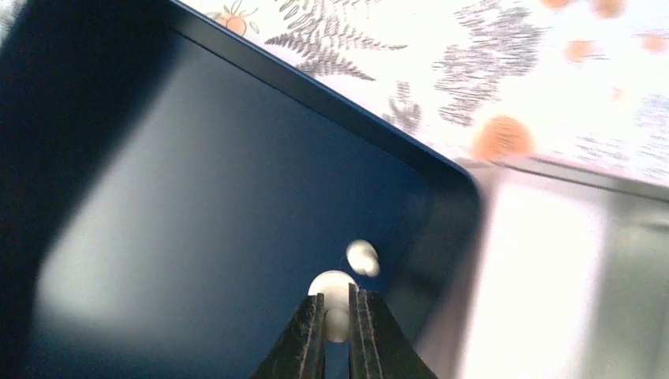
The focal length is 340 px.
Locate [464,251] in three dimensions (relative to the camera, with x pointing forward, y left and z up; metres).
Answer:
(0.140, -0.053, -0.024)

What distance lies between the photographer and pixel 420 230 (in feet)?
0.623

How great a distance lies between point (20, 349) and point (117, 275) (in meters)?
0.055

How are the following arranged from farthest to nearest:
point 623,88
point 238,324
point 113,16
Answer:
1. point 623,88
2. point 238,324
3. point 113,16

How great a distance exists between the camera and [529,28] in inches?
7.87

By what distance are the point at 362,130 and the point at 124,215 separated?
0.126 metres

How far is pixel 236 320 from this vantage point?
0.592ft

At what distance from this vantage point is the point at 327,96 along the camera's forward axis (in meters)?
0.132

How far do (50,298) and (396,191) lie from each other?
0.184 metres

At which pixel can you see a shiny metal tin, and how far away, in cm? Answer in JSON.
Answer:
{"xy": [568, 276], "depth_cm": 21.5}

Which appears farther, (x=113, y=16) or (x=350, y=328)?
(x=113, y=16)

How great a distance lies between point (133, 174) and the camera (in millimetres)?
168

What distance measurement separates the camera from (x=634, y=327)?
223 millimetres

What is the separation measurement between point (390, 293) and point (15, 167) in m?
0.186

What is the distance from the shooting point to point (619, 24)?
0.210 metres

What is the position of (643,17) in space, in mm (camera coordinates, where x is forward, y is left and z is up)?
(212, -193, 110)

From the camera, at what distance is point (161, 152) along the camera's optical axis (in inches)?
6.70

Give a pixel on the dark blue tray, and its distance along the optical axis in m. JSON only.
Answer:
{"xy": [197, 204], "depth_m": 0.174}

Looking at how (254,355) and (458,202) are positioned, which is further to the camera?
(254,355)
